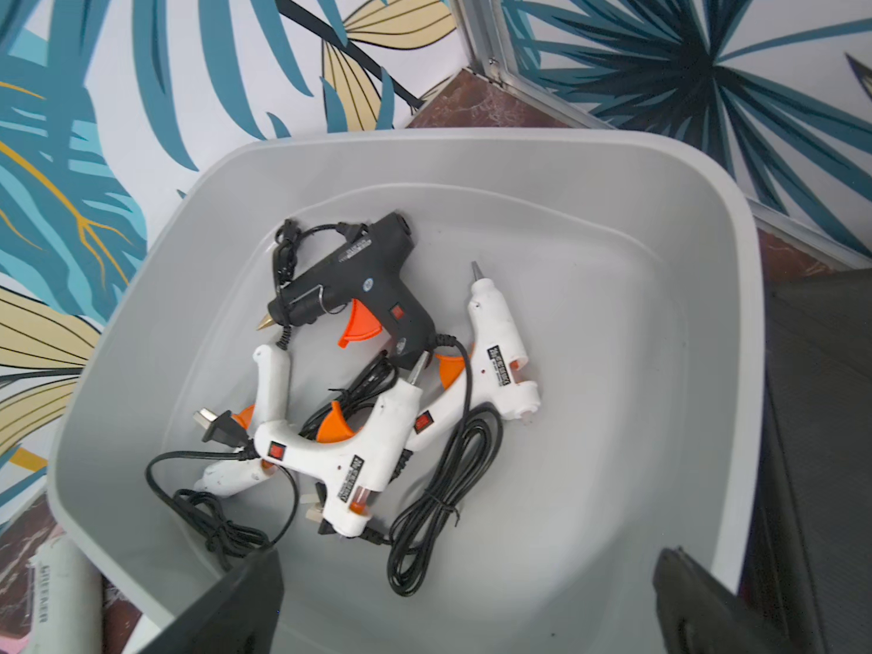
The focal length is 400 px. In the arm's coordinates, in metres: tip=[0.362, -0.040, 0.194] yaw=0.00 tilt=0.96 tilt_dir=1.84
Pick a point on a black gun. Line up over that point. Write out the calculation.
Black gun: at (356, 286)
Going straight down, the gripper lands at: (566, 559)
Offset right in the picture ≈ -0.149 m
Offset up in the picture ≈ 0.193 m
Picture right, in the arm's axes = (cos(yaw), sin(yaw)) = (cos(0.00), sin(0.00)) = (1.000, 0.000)
Picture up, in the arm's axes = (-sin(yaw), cos(yaw)) = (0.000, 1.000)
Move = offset right × picture right + offset up × picture up = -0.149 × (1.000, 0.000) + 0.193 × (0.000, 1.000) = (-0.149, 0.193) m
Goal = tip + move = (0.362, -0.040) + (-0.149, 0.193) = (0.213, 0.153) m
Length of the move = √((-0.149)² + 0.193²) = 0.244 m
Already lined up (within 0.02 m)? 0.244 ≥ 0.02, so no
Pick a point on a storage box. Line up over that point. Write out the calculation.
Storage box: at (641, 342)
Going straight down, the gripper lands at: (566, 559)
Offset right in the picture ≈ 0.065 m
Offset up in the picture ≈ 0.125 m
Picture right, in the arm's axes = (cos(yaw), sin(yaw)) = (cos(0.00), sin(0.00)) = (1.000, 0.000)
Picture up, in the arm's axes = (-sin(yaw), cos(yaw)) = (0.000, 1.000)
Move = offset right × picture right + offset up × picture up = 0.065 × (1.000, 0.000) + 0.125 × (0.000, 1.000) = (0.065, 0.125) m
Goal = tip + move = (0.362, -0.040) + (0.065, 0.125) = (0.427, 0.085) m
Length of the move = √(0.065² + 0.125²) = 0.141 m
Already lined up (within 0.02 m)? 0.141 ≥ 0.02, so no
